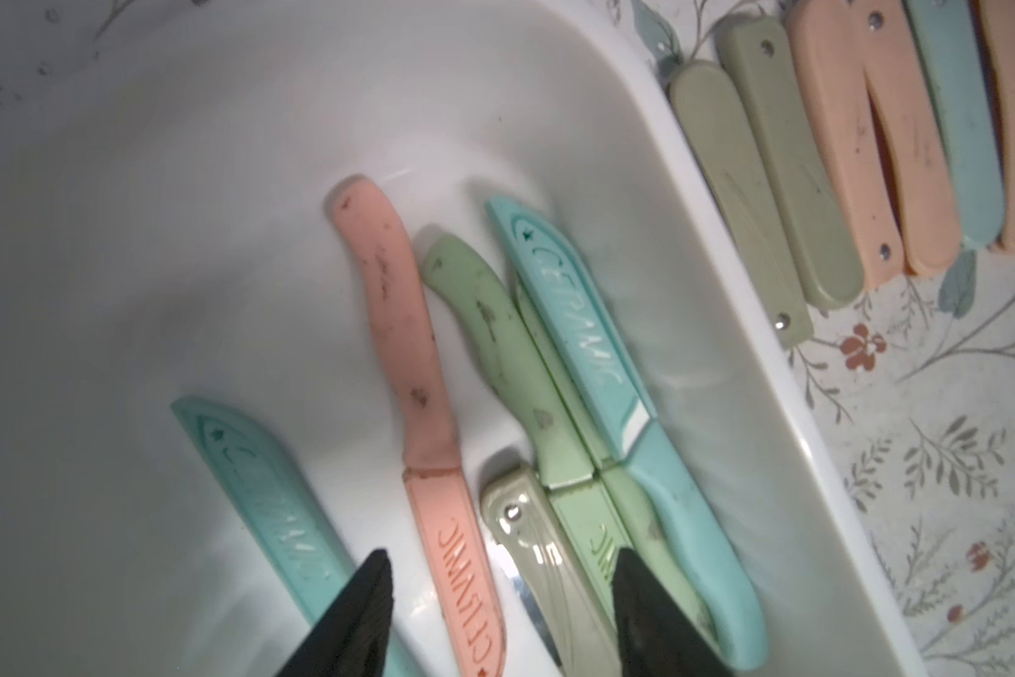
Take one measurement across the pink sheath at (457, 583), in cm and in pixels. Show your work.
True size: about 1.9 cm
Edge pixels: (436, 590), (491, 574)
Size in the image = sqrt((491 - 436)^2 + (590 - 574)^2) = 57 px
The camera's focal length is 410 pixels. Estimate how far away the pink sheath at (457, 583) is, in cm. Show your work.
Depth = focal length * true size / size in the image = 410 * 1.9 / 57 = 13.7 cm
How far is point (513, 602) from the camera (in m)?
0.15
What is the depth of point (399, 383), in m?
0.13
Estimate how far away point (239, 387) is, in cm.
12.8
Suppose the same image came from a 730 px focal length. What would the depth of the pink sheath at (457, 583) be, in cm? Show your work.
Depth = focal length * true size / size in the image = 730 * 1.9 / 57 = 24.3 cm
